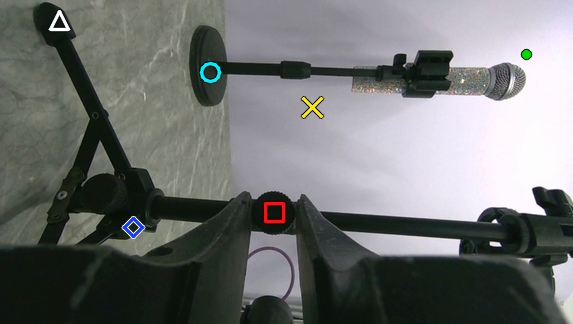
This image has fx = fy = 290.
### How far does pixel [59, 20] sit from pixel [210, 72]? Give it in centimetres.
23.5 cm

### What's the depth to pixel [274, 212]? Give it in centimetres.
14.3 cm

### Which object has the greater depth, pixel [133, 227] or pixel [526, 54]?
pixel [526, 54]

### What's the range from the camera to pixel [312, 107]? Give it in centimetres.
56.1 cm

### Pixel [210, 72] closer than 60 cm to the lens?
yes

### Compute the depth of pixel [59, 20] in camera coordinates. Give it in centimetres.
16.5 cm

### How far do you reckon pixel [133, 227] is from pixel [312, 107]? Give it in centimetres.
44.6 cm

